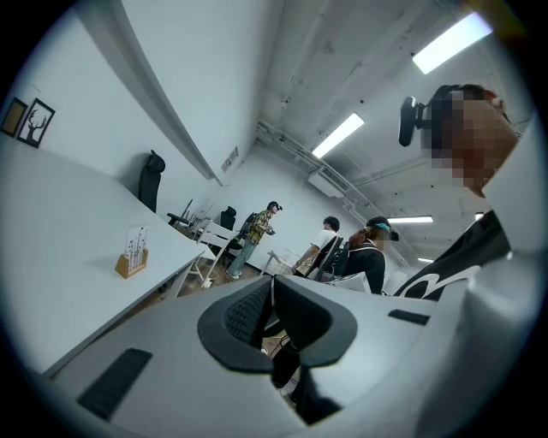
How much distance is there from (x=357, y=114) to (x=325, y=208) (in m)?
2.54

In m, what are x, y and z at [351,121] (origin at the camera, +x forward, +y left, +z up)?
(1.245, -0.971, 1.172)

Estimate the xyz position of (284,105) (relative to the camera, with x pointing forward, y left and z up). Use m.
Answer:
(1.587, -0.175, 1.663)

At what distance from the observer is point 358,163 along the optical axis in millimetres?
2349

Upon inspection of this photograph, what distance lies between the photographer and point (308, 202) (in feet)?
10.91

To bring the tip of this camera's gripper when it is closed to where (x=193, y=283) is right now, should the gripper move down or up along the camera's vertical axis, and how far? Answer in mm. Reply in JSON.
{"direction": "down", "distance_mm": 755}

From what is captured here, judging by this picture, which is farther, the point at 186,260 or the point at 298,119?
the point at 298,119

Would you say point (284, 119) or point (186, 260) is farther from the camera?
point (284, 119)

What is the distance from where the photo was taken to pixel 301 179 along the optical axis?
3290 mm

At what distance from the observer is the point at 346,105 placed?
141.2cm

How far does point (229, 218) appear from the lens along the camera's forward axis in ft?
9.14

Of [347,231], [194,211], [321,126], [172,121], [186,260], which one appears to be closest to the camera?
[186,260]

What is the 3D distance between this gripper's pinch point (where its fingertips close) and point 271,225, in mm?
3030

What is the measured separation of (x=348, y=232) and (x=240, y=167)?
3.61 m

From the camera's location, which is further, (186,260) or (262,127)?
(262,127)

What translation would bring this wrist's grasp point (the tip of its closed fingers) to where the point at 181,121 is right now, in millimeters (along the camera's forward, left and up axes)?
(702, 776, 853)

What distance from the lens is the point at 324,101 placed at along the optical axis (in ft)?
4.94

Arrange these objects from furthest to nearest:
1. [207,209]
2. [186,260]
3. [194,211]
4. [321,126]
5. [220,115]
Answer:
[207,209], [194,211], [321,126], [220,115], [186,260]

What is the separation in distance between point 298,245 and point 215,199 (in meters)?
2.35

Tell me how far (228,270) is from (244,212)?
1.40 m

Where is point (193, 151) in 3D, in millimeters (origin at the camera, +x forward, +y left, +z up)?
(1379, 991, 811)

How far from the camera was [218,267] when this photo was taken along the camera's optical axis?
212.0 cm

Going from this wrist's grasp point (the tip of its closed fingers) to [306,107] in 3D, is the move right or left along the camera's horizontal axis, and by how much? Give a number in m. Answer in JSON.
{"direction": "right", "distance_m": 0.540}

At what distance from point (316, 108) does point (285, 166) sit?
1642 millimetres

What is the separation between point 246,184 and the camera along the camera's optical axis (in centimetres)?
304.0

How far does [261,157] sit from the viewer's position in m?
3.10

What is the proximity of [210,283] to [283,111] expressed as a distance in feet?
9.18
